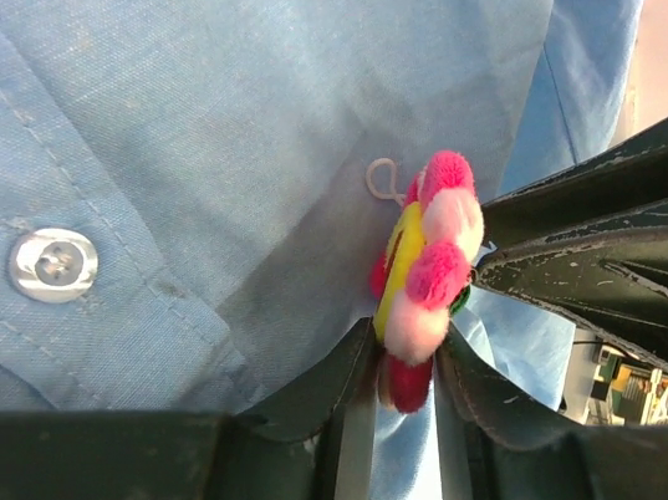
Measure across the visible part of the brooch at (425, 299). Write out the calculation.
Actual span ≈ 6.0 cm
Endpoints: (424, 401), (427, 162)
Span in the image = √((427 - 424)² + (401 - 162)²) = 239 px
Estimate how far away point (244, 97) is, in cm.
9.6
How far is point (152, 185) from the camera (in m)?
0.083
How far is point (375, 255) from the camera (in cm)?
14.8
